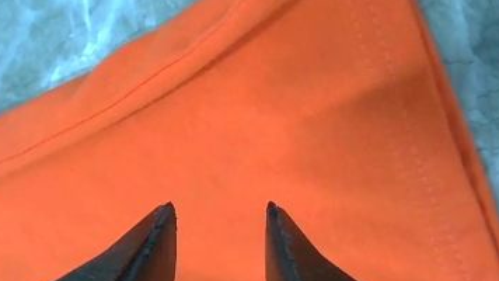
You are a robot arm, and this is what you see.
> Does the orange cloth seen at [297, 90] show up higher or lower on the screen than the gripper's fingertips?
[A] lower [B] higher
[B] higher
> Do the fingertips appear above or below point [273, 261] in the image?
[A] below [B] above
[B] above
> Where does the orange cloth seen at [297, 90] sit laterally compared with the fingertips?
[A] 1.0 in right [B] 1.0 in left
[A] 1.0 in right
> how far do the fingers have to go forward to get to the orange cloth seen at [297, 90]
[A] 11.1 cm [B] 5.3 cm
[B] 5.3 cm
